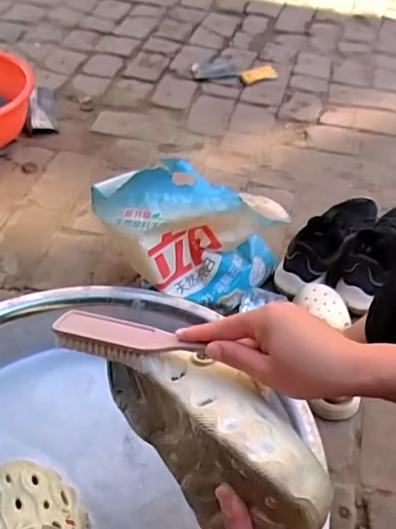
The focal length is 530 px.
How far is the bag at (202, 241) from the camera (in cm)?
89.0
